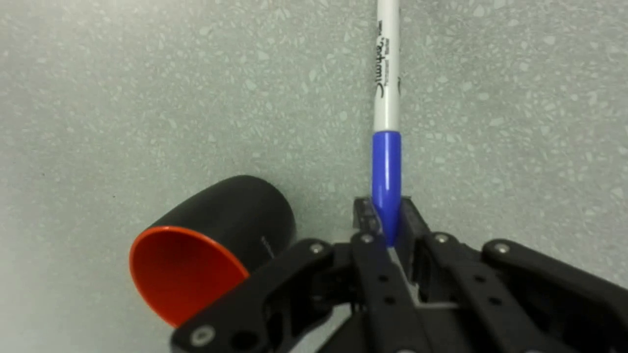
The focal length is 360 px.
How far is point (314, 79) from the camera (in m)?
0.225
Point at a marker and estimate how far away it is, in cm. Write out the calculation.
Position in the image: (386, 136)
Edge pixels: (374, 123), (399, 123)
Size in pixels = 399 − 374 = 25 px
Physical size ≈ 1.2 cm
Depth = focal length × physical size ÷ size in pixels = 360 × 1.2 ÷ 25 = 17.3 cm
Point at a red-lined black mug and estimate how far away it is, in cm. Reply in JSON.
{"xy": [223, 233], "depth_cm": 19.4}
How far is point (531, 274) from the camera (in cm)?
10.7
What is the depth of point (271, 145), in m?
0.256
